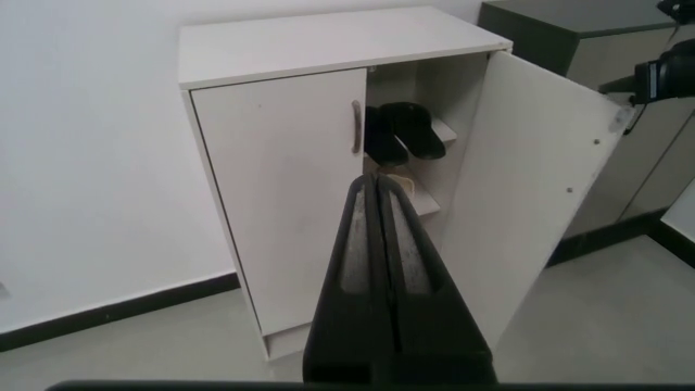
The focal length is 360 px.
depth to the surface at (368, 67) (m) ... 0.49
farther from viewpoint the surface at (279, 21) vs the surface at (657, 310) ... surface at (657, 310)
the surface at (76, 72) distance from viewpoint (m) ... 0.61
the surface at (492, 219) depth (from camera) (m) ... 0.71
